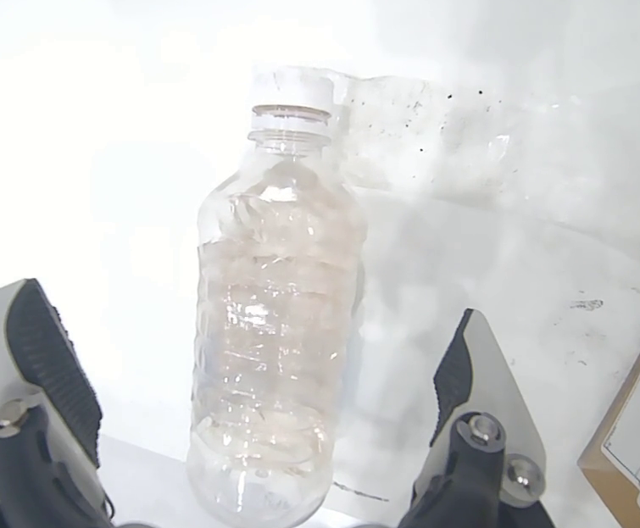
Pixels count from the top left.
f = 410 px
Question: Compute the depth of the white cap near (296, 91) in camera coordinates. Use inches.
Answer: about 5.6in

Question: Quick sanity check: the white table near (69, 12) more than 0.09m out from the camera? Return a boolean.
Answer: true

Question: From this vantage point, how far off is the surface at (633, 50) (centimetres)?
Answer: about 17.2cm

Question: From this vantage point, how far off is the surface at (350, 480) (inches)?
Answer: about 8.7in

